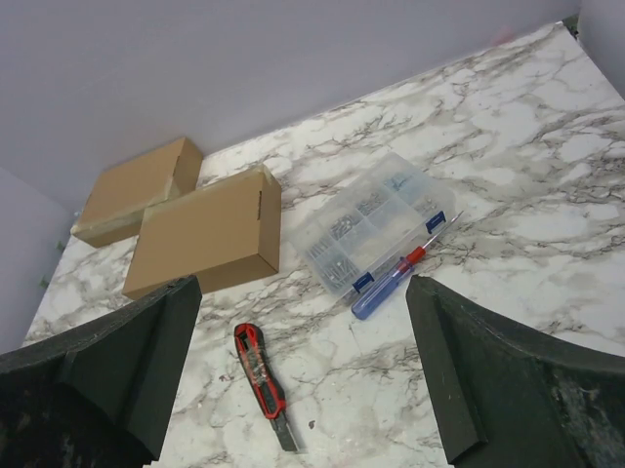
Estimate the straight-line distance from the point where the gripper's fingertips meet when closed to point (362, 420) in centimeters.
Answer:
33.2

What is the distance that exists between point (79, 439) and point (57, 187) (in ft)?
3.51

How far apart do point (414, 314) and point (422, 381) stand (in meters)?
0.31

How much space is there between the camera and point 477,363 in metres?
0.09

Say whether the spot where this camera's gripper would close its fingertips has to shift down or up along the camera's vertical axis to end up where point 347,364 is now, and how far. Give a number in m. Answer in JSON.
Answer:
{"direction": "down", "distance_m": 0.135}

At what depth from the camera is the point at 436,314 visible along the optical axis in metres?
0.12

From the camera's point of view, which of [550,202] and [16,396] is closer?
[16,396]

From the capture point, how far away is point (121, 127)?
0.81 meters

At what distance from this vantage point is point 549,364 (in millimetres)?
63

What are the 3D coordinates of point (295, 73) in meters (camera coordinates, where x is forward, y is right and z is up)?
(0.713, -0.038, 0.305)

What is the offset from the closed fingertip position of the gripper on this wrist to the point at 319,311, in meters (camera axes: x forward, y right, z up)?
(0.369, 0.012, -0.082)

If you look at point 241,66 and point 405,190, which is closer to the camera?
point 405,190

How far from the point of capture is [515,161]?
51.5 cm

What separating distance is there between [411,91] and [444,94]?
0.06 meters

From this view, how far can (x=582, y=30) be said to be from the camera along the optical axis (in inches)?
23.87

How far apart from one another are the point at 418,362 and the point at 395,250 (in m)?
0.13

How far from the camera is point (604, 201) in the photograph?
43.7 centimetres

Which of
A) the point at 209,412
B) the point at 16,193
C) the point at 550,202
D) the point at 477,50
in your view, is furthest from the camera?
the point at 16,193

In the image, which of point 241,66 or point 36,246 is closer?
point 241,66

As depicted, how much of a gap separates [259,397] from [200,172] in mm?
531

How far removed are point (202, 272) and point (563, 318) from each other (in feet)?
1.52

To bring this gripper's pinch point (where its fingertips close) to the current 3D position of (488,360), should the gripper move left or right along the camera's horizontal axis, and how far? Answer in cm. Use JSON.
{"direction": "right", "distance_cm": 4.3}

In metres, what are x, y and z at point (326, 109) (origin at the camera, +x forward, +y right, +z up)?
(0.766, 0.022, 0.255)

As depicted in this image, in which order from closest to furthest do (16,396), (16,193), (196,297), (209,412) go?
(16,396), (196,297), (209,412), (16,193)

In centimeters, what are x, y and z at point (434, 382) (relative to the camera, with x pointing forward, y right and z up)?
(12.0, 3.7, -4.6)

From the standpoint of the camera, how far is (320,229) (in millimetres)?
553

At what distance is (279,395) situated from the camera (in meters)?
0.46
